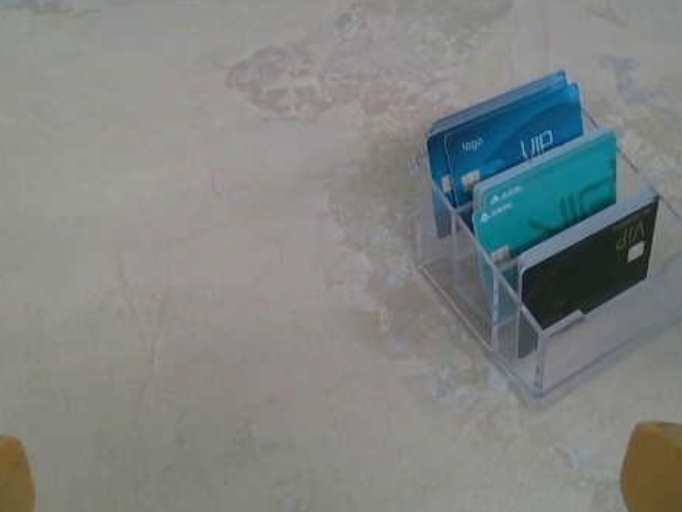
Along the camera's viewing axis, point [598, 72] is 43.7 centimetres out.
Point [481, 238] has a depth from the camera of 27.6 centimetres.
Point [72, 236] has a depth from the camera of 32.9 centimetres.
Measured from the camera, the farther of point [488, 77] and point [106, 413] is point [488, 77].
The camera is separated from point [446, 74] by 42.8 centimetres.
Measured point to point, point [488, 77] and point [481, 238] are 19.8 centimetres apart.
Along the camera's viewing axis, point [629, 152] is 38.9 centimetres out.
